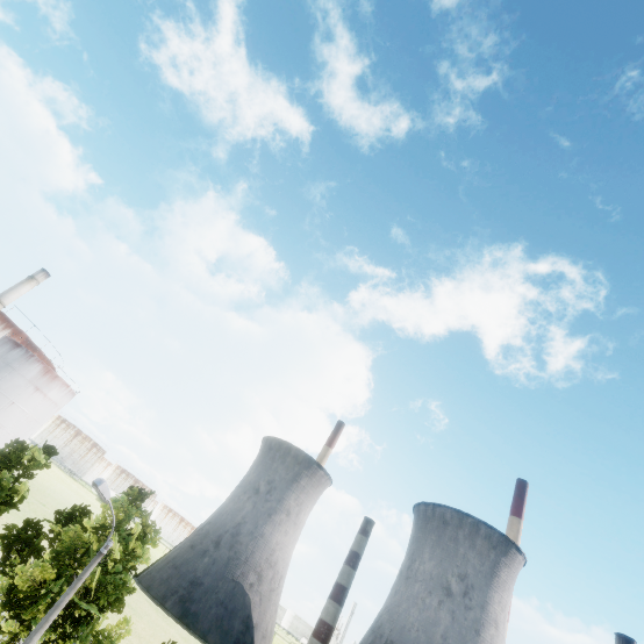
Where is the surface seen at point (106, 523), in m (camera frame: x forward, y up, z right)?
(18.75, -9.82, -10.59)

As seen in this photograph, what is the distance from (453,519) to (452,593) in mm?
13009

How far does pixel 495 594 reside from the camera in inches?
2930

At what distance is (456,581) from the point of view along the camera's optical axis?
74.2 m

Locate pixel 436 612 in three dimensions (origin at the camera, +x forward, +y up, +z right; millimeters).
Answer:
(71242, -53109, 21136)

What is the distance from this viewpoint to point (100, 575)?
17.4 meters

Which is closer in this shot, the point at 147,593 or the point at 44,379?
the point at 44,379

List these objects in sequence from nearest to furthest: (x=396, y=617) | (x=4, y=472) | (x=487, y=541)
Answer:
(x=4, y=472)
(x=396, y=617)
(x=487, y=541)

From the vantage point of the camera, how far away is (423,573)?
77.2m

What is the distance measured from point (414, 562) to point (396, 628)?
12316 mm

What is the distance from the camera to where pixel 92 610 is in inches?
634

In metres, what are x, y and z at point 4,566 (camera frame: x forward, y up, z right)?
(20.78, -13.17, -17.23)

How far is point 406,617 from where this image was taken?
7232 cm

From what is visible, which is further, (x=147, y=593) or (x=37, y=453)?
(x=147, y=593)

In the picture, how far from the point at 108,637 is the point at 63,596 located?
6.14 metres

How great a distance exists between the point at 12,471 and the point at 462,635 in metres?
77.2

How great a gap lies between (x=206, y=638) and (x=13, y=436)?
57036mm

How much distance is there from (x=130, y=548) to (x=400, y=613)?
74.9 meters

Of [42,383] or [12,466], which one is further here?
[42,383]

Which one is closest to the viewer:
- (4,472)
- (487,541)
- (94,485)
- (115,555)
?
(94,485)

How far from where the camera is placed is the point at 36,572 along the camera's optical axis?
16.0 metres

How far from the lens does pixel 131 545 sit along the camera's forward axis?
18351 mm

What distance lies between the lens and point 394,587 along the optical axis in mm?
80457
